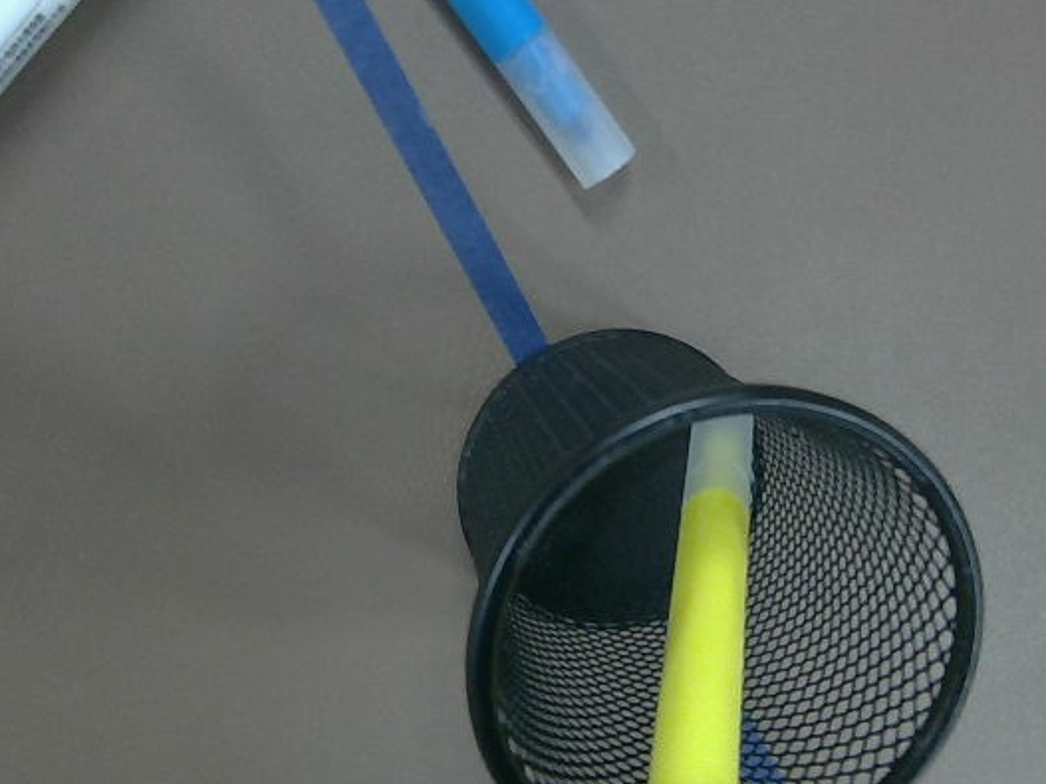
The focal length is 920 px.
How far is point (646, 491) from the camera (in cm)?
23.9
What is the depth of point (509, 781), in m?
0.150
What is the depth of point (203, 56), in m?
0.204
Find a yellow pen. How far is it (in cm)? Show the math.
Location: (701, 663)
Opposite edges: (667, 639), (744, 641)
Apparent size = √((744 − 667)² + (641 − 639)²) = 77 px
True size ≈ 1.4 cm
Depth = focal length × true size ÷ apparent size = 920 × 1.4 ÷ 77 = 16.7 cm
